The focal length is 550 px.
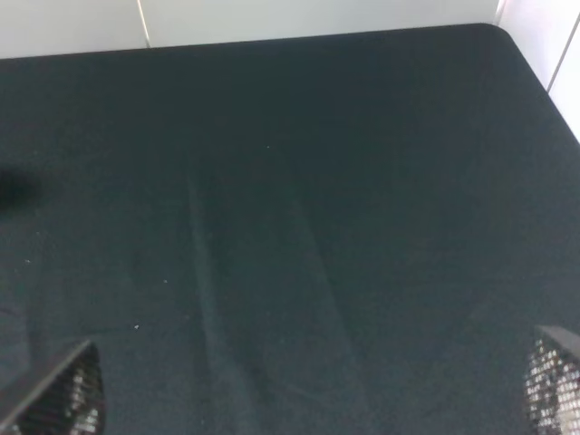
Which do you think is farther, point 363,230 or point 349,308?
point 363,230

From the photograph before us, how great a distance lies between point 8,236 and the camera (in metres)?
0.47

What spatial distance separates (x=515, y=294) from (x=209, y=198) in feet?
0.87

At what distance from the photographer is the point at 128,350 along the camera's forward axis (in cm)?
39.9

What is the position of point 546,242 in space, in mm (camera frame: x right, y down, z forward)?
(209, 20, 458)

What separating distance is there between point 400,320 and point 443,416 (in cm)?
7.3

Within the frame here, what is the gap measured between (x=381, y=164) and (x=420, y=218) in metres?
0.07

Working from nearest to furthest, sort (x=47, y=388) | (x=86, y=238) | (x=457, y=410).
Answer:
(x=47, y=388), (x=457, y=410), (x=86, y=238)

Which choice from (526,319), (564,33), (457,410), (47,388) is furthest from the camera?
(564,33)

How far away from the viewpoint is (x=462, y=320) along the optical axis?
413 mm

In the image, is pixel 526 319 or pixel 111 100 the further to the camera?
pixel 111 100

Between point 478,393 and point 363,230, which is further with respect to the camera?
point 363,230

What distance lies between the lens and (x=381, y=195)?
0.49 meters

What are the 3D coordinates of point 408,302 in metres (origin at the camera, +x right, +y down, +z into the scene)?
(0.089, 0.064, 0.423)

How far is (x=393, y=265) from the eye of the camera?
445 millimetres

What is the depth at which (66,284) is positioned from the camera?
43.5 centimetres

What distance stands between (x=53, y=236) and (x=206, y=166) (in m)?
0.14

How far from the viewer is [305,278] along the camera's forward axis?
43.8cm

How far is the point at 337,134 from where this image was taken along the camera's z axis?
1.791 ft

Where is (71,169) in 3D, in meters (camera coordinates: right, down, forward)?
(-0.205, -0.046, 0.517)

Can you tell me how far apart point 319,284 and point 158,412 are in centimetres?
14.9

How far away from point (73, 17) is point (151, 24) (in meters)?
0.08

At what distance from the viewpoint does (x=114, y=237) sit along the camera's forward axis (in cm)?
46.5
